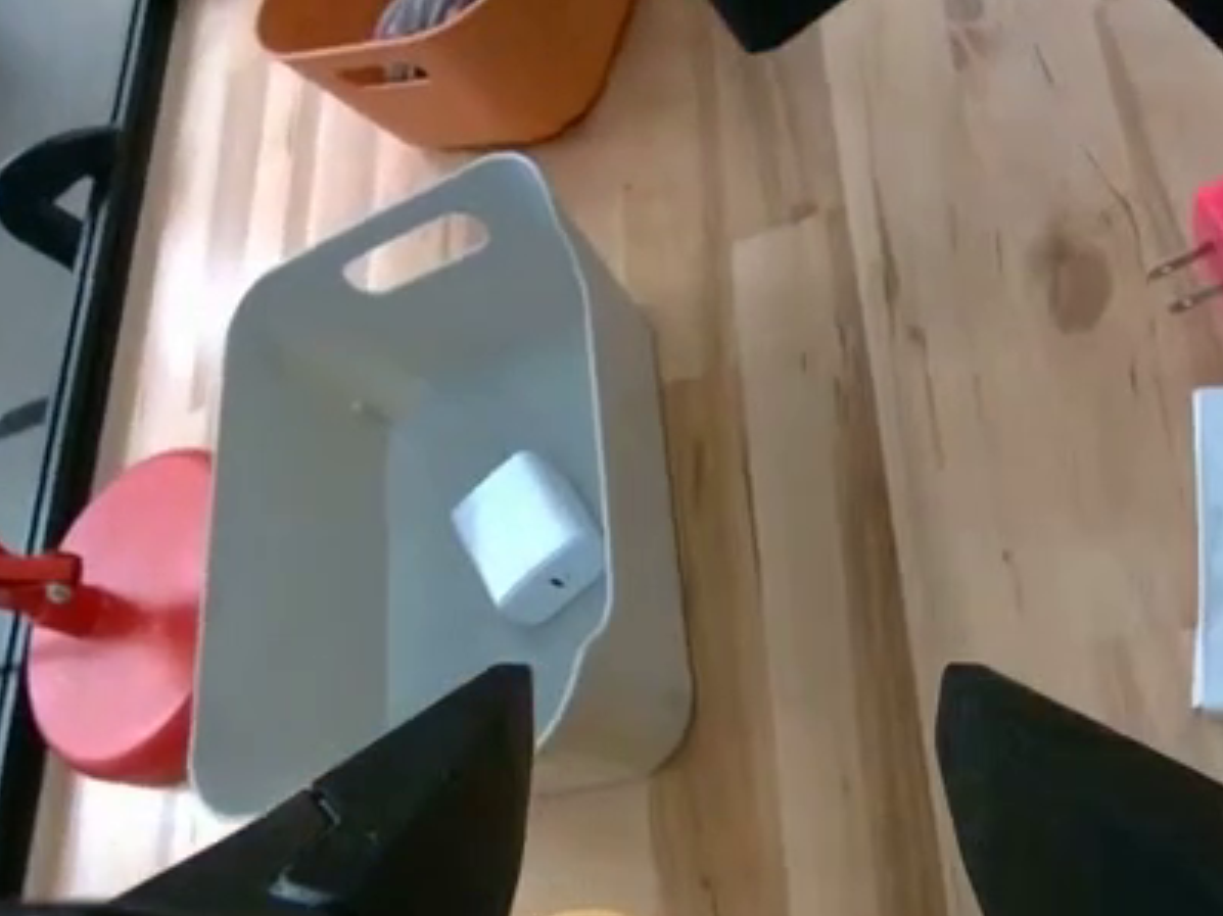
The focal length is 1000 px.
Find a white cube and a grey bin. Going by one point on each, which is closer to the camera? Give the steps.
White cube: at (528, 537), depth ≈ 33.4 cm
Grey bin: at (308, 323), depth ≈ 37.3 cm
Depths: 33.4 < 37.3
Closer: white cube
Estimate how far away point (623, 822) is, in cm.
31.7
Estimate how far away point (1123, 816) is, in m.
0.071
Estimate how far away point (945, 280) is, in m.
0.322
